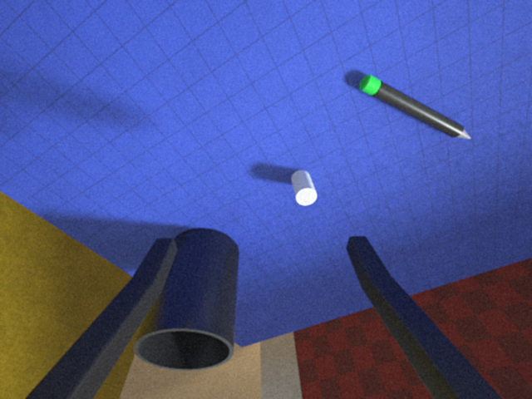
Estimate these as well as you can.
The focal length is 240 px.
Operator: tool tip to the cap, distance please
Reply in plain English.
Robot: 3.0in in a straight line.
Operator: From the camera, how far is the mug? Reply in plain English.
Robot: That's 6.6in.
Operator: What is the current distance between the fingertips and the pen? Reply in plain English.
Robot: Around 5.5in to the pen.
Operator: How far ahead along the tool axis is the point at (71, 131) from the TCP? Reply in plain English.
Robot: About 3.5in, forward only.
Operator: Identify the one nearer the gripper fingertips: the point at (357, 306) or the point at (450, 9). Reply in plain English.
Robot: Looks like the point at (450, 9).
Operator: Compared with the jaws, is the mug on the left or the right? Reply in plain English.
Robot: Left, I think.
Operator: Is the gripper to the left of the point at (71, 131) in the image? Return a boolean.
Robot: false
